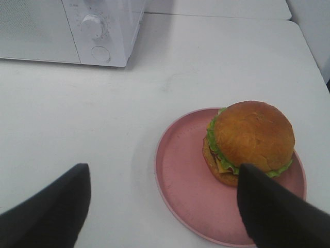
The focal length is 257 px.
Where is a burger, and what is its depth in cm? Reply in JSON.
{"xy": [252, 136], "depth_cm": 31.0}
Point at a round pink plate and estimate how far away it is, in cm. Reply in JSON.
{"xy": [180, 171], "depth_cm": 38.8}
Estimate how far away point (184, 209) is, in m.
0.351
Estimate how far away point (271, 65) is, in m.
0.558
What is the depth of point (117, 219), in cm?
34.5
